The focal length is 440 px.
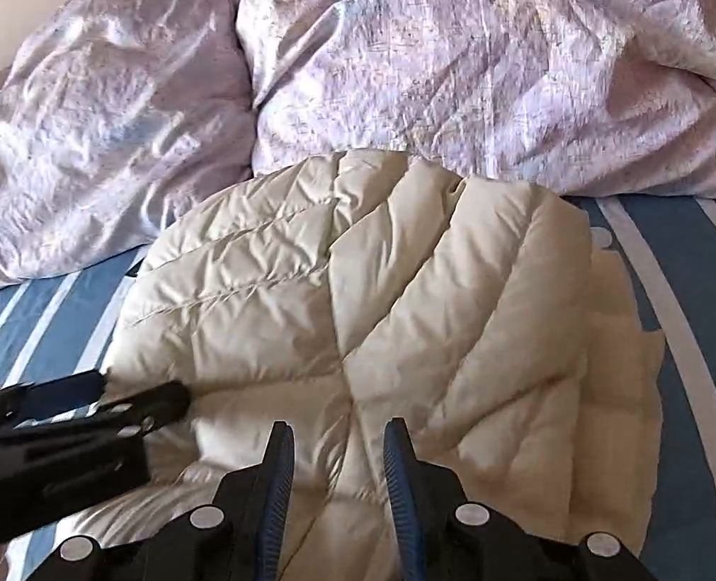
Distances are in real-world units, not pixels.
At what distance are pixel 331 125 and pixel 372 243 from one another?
0.259 meters

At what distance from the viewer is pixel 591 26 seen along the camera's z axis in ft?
0.919

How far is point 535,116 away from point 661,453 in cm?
28.1

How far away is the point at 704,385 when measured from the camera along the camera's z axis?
0.227 m

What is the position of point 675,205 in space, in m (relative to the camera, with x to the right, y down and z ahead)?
(0.325, -0.094, 0.355)

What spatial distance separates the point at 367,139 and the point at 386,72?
0.222 ft

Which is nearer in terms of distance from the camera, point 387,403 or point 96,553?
point 96,553

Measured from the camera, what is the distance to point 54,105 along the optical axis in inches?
15.37

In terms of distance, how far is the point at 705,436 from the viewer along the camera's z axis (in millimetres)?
203

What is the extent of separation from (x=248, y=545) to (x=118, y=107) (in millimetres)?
480

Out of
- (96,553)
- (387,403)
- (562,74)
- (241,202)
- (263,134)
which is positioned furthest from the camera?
(263,134)

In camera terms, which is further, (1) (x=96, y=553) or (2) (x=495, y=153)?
(2) (x=495, y=153)

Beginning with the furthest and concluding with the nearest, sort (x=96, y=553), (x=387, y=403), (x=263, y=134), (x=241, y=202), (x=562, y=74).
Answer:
(x=263, y=134) → (x=562, y=74) → (x=241, y=202) → (x=387, y=403) → (x=96, y=553)

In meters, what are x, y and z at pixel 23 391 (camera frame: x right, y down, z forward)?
(-0.164, 0.046, 0.164)

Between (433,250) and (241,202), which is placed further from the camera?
(241,202)

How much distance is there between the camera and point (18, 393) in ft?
0.527

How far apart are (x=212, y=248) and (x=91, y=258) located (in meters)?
0.380

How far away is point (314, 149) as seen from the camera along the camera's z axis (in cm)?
41.6

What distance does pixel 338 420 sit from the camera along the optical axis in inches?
6.15

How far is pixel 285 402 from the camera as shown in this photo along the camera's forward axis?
0.167 meters

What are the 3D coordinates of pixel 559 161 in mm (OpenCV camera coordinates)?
(182, -119, 355)

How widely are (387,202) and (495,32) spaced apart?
23.3 centimetres

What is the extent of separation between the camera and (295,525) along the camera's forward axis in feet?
0.460
